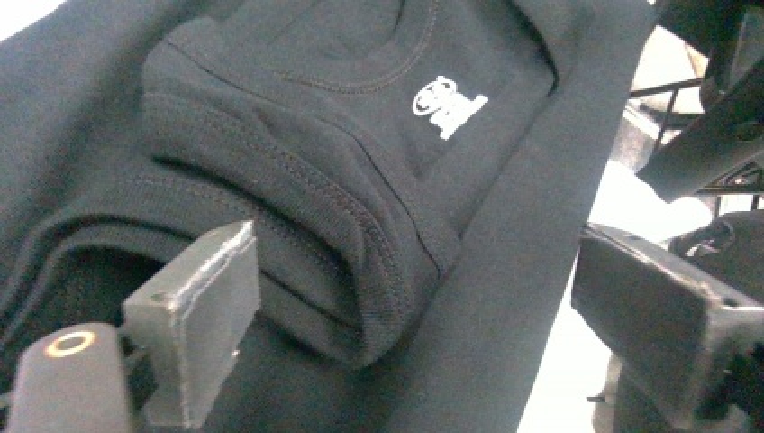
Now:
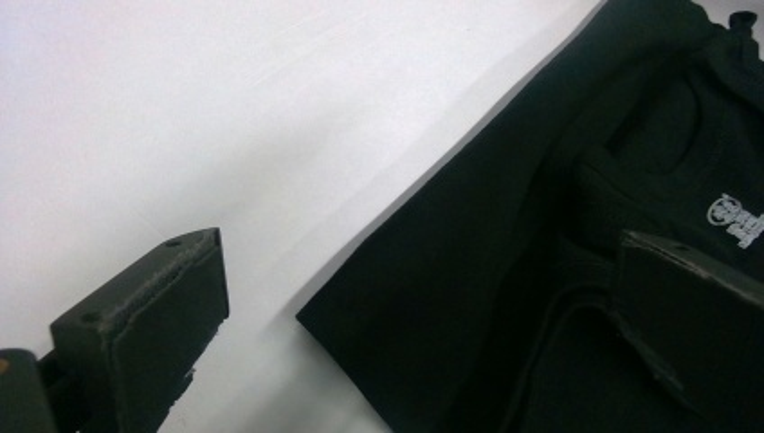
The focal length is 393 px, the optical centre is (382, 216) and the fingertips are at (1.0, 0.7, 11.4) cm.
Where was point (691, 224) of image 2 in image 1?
[389, 118]
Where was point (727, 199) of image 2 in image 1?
[440, 82]
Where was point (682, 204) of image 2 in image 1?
[378, 94]
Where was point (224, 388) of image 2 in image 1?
out of view
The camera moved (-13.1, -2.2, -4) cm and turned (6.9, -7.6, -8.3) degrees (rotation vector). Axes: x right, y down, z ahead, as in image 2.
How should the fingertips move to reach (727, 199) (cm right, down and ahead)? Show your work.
Match in image 1: (440, 82)
Lens distortion: small
With the camera's turn undone = (440, 82) rotated by (-6.9, 7.6, 8.3) degrees = (507, 143)
Disparity in x = 507 - 727 = -220 px
Pixels from centre = 507 - 382 = 125 px
Depth = (focal length * move right - pixels from centre * move ahead) / disparity = (393 * (-13.1) - 125 * (-4)) / (-220) = (-5148.3 - (-500)) / (-220) = -4648.3 / (-220) = 21.1 cm
Right of the camera ~ 18.8 cm
Down from the camera ~ -1.0 cm
From the fingertips = (right, down, depth) - fingertips = (18.8, -1.0, 21.1) - (1.0, 0.7, 11.4) = (17.8, -1.7, 9.7) cm
If I closed now, would that point be between the fingertips? no
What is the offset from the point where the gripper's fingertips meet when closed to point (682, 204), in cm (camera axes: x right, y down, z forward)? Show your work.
Match in image 1: (378, 94)
Lens distortion: small
With the camera's turn undone = (378, 94) rotated by (-6.9, 7.6, 8.3) degrees = (444, 148)
Disparity in x = 444 - 682 = -238 px
Pixels from centre = 444 - 382 = 62 px
Depth = (focal length * move right - pixels from centre * move ahead) / disparity = (393 * (-13.1) - 62 * (-4)) / (-238) = (-5148.3 - (-248)) / (-238) = -4900.3 / (-238) = 20.6 cm
Right of the camera ~ 15.9 cm
Down from the camera ~ -0.6 cm
From the fingertips = (right, down, depth) - fingertips = (15.9, -0.6, 20.6) - (1.0, 0.7, 11.4) = (14.9, -1.3, 9.2) cm
If I closed now, would that point be between the fingertips? no
